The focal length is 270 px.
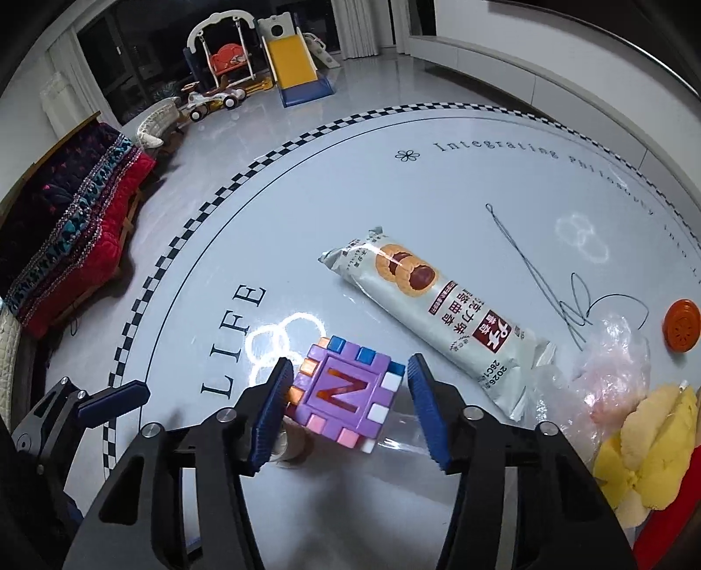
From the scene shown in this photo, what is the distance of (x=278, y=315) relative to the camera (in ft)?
0.553

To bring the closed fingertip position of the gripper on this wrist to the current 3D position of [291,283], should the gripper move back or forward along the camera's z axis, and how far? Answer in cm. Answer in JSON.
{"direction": "forward", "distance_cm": 5.1}

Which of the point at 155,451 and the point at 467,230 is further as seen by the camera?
the point at 467,230

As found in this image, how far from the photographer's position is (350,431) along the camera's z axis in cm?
9.4

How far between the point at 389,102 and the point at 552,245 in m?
1.622

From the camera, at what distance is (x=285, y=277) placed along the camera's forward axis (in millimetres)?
183

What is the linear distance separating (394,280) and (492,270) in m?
0.076

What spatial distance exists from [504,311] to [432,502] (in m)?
0.117

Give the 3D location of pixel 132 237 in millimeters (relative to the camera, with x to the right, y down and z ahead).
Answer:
(-1119, -301, 1029)

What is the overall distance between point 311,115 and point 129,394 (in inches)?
65.85

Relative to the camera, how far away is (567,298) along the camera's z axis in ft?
0.469

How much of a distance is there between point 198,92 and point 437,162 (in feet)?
9.151

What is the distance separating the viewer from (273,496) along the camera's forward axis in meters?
0.112

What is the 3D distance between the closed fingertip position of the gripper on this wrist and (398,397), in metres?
0.030

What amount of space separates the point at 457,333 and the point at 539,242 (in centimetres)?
12.0

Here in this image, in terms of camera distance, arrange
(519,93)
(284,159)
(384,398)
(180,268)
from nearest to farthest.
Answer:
(384,398)
(180,268)
(284,159)
(519,93)

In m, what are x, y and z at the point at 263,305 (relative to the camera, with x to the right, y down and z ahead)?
(-0.058, 0.007, 0.174)

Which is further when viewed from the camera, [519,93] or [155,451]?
[519,93]

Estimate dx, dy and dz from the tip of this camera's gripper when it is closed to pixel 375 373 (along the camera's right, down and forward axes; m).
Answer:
(0.009, -0.005, -0.025)

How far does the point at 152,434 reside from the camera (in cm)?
5.8

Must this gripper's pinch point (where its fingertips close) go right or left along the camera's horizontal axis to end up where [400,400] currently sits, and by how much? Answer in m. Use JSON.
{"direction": "right", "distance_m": 0.025}

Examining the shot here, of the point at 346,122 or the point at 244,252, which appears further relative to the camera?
the point at 346,122

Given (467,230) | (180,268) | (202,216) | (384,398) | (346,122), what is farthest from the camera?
(346,122)

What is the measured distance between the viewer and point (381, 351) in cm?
14.8

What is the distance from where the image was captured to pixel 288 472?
0.119 meters

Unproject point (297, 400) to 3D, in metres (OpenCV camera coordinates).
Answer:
(-0.021, 0.042, 0.101)

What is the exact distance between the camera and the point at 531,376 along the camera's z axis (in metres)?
0.103
